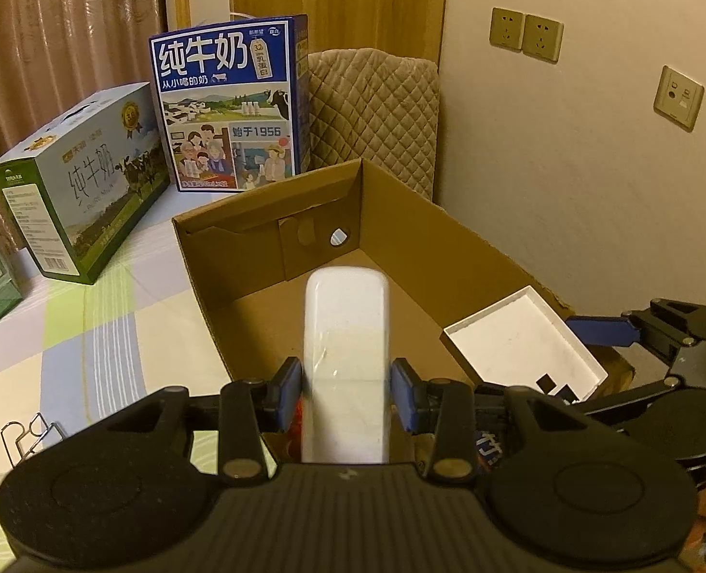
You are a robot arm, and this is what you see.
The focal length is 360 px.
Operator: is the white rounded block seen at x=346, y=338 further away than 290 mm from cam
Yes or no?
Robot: No
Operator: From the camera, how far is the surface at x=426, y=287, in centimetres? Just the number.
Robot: 37.7
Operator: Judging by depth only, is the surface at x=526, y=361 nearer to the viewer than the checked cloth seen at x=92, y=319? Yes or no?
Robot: Yes
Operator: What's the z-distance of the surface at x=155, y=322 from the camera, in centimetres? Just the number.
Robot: 37.4
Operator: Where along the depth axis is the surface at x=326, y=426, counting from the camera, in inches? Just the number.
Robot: 5.4
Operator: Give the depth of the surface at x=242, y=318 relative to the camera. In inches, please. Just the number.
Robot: 15.0
